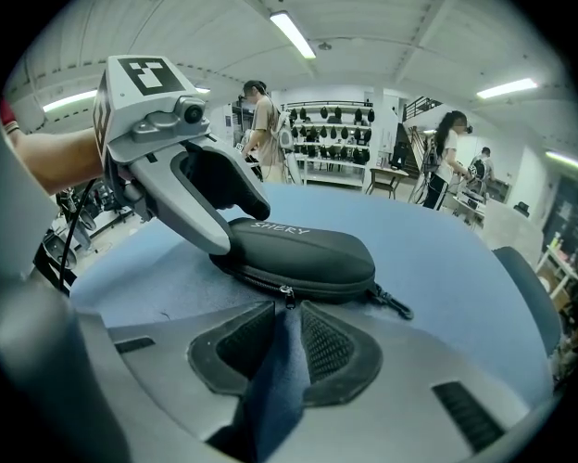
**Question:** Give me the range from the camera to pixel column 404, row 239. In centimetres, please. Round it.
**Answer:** roughly 21 cm

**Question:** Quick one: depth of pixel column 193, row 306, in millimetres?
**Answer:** roughly 125 mm

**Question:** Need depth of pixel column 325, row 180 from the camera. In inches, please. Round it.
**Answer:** roughly 137 in

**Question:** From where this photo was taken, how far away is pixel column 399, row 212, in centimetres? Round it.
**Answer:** roughly 29 cm

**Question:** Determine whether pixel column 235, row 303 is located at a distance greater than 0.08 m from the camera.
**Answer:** yes

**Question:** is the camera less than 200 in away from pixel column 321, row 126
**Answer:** yes

